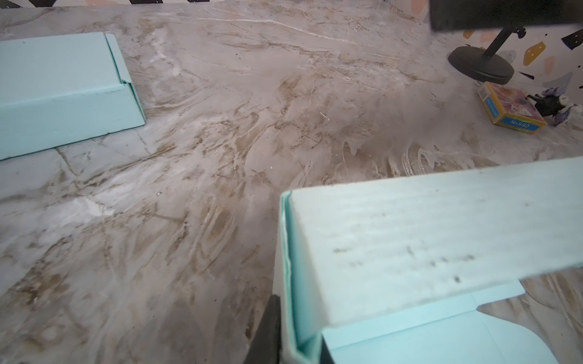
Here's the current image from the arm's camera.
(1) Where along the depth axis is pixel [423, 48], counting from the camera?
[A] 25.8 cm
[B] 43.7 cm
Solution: B
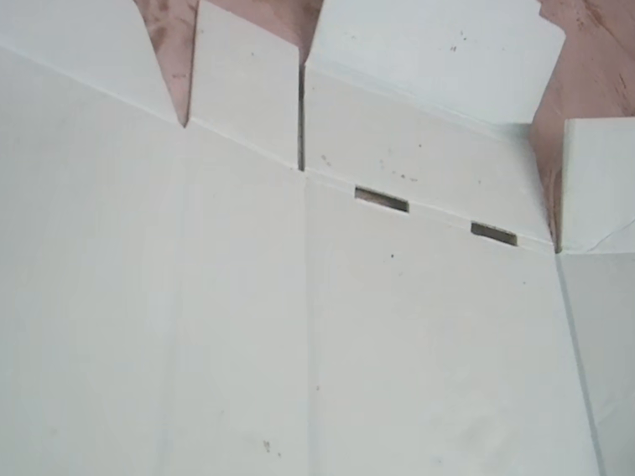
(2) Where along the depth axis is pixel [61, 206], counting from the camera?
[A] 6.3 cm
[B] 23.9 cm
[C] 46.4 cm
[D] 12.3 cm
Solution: D
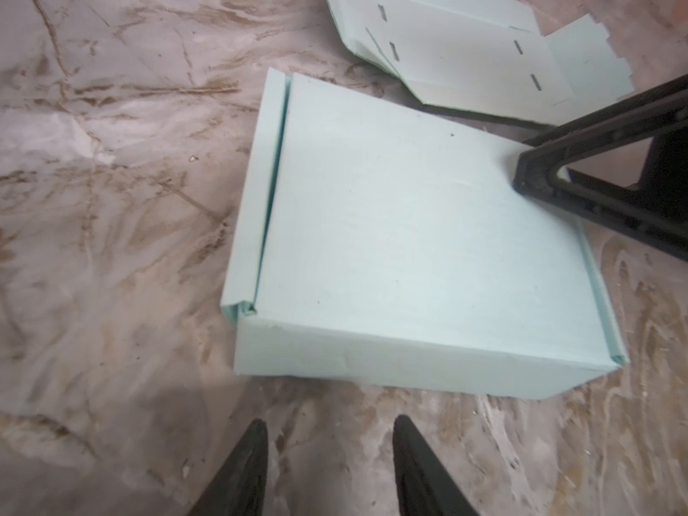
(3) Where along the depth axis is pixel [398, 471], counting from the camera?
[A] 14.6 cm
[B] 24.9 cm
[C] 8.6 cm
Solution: C
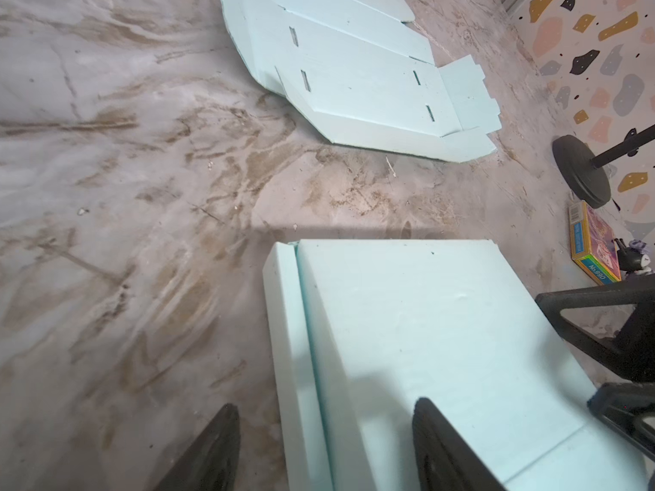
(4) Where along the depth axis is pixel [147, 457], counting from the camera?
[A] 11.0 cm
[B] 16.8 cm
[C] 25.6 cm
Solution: A
